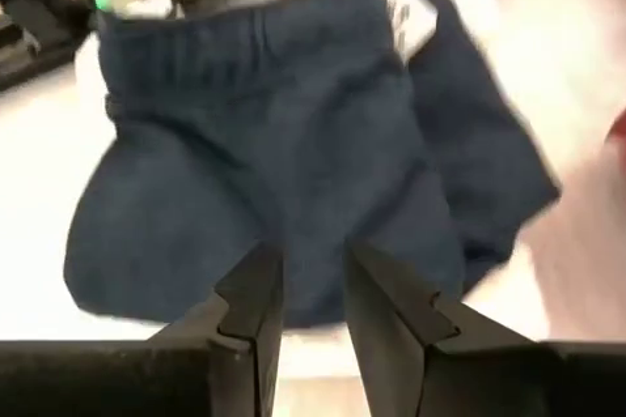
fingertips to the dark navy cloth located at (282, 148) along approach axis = 11cm
